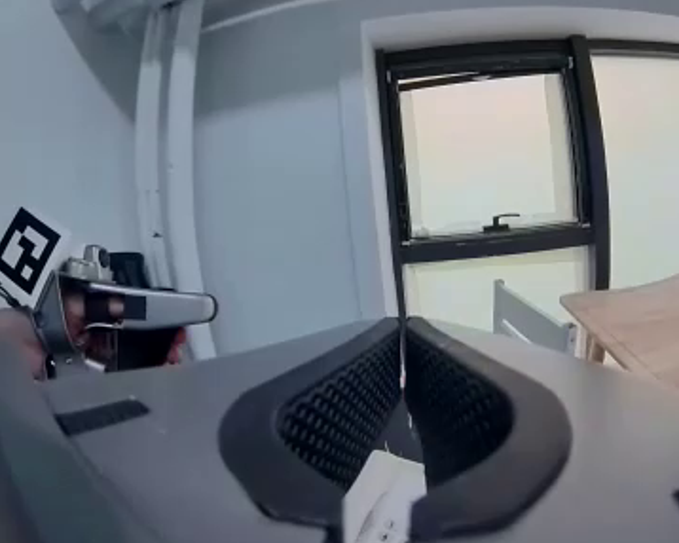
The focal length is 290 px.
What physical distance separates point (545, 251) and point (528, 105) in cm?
68.7

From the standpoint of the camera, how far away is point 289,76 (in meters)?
0.915

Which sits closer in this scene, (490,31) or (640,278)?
(490,31)

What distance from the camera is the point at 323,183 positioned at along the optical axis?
0.980 m

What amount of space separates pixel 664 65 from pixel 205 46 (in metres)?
2.296

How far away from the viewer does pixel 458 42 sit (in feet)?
2.937

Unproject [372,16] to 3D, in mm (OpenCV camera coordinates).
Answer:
(75, -884, 752)

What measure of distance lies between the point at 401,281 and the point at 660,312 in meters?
0.983

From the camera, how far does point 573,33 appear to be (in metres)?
0.672

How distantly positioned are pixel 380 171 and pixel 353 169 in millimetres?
139

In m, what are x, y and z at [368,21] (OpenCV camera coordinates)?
(0.063, -0.866, 0.766)

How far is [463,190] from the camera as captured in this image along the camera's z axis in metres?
1.158

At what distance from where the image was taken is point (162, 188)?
98.8cm

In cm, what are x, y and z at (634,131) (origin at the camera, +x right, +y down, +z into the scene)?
(136.5, -56.5, 78.6)

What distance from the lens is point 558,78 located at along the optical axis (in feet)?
2.777

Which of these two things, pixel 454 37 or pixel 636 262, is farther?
pixel 636 262

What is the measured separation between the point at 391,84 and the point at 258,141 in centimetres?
61.9

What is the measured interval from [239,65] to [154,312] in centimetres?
115.8

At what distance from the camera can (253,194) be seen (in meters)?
1.080

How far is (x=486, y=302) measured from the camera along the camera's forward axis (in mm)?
1248
